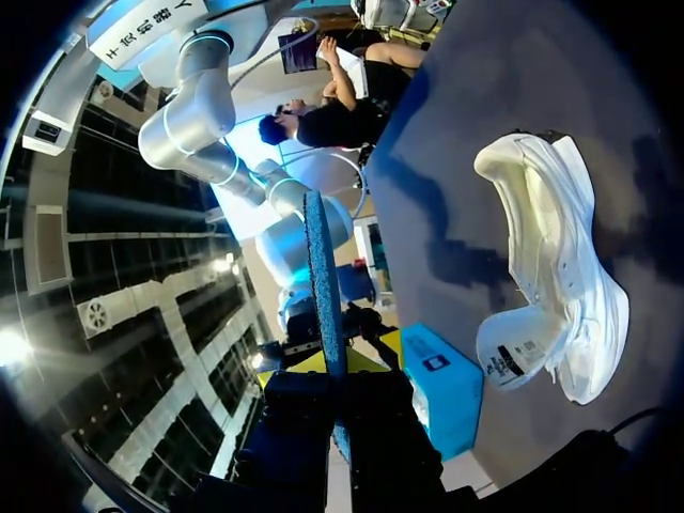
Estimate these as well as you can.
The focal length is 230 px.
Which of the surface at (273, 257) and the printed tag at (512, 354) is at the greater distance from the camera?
The surface at (273, 257)

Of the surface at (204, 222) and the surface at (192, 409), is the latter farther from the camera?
Nope

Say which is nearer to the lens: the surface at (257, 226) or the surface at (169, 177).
The surface at (257, 226)

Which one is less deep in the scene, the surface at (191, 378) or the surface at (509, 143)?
The surface at (509, 143)

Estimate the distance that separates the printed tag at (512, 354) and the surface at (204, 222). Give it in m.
6.55 metres

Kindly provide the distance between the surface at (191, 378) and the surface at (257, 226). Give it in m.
3.88 metres

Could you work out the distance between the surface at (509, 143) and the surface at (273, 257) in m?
0.37 metres

